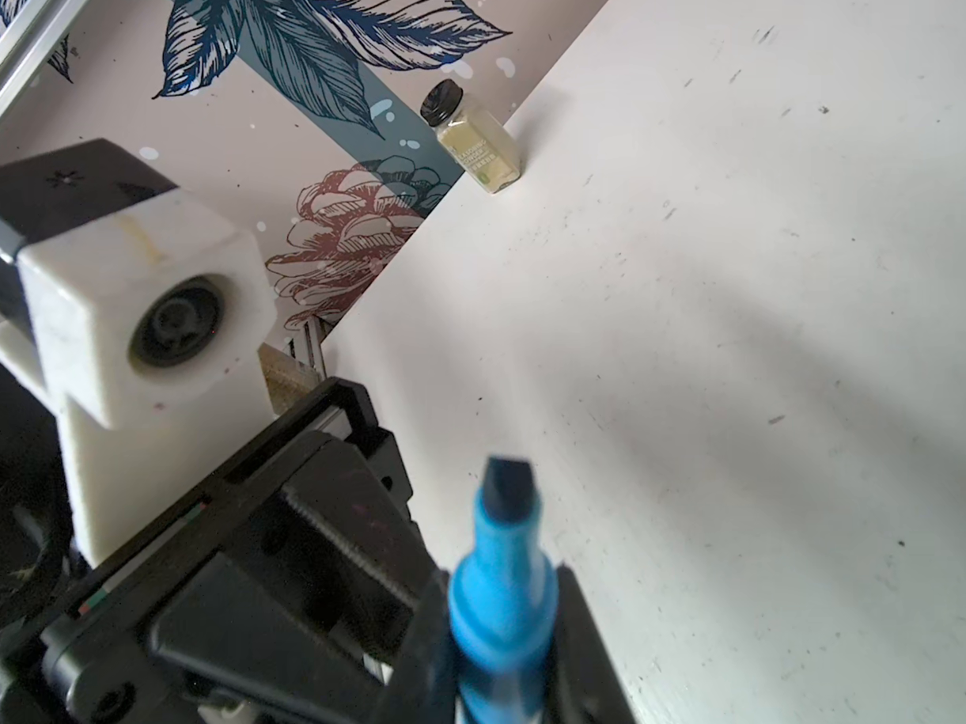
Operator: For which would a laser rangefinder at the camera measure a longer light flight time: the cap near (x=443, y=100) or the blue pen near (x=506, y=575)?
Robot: The cap.
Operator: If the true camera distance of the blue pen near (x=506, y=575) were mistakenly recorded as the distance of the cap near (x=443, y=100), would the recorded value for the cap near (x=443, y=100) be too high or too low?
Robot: Too low.
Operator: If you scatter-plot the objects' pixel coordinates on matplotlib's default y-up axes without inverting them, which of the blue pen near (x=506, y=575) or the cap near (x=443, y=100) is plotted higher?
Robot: The blue pen.
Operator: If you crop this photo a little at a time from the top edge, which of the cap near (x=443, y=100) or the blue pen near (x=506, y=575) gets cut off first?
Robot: The cap.
